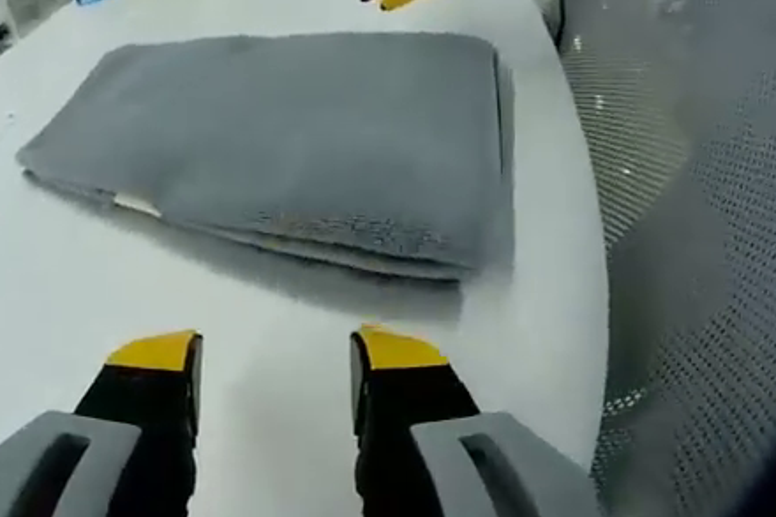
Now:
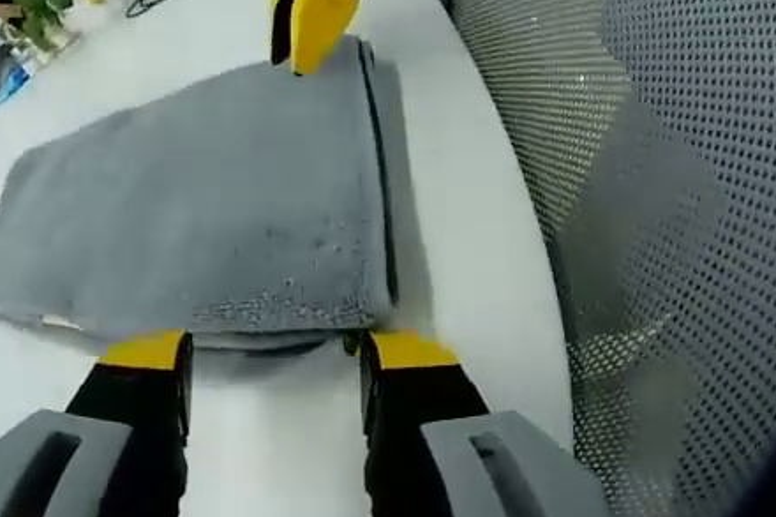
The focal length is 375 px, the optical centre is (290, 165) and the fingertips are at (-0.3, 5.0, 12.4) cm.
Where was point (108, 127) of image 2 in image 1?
[225, 45]
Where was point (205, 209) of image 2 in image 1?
[320, 139]
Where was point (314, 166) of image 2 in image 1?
[444, 129]
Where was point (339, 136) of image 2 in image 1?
[468, 118]
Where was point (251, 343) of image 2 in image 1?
[364, 262]
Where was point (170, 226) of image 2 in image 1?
[278, 146]
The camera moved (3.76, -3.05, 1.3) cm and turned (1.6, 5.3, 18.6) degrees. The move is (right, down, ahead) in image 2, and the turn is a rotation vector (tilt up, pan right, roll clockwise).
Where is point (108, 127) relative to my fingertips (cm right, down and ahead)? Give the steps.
Same point in image 1: (225, 45)
Lens distortion: too large to triangulate
Depth ≈ 27.1 cm
Right of the camera ≈ -14.4 cm
Down from the camera ≈ -3.0 cm
From the fingertips = (right, down, depth) - fingertips = (-14.4, -3.0, 27.1) - (-0.3, 5.0, 12.4) = (-14.1, -8.0, 14.7) cm
Would closing now pinch that exact spot? no
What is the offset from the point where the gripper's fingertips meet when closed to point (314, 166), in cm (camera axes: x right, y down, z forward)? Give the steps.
Same point in image 1: (444, 129)
Lens distortion: too large to triangulate
Depth ≈ 16.8 cm
Right of the camera = (x - centre x) * depth / focal length = (314 - 290) * 16.8 / 375 = 1.1 cm
Down from the camera = (y - centre y) * depth / focal length = (166 - 165) * 16.8 / 375 = 0.0 cm
From the fingertips = (right, down, depth) - fingertips = (1.1, 0.0, 16.8) - (-0.3, 5.0, 12.4) = (1.4, -5.0, 4.4) cm
Would closing now pinch that exact spot? no
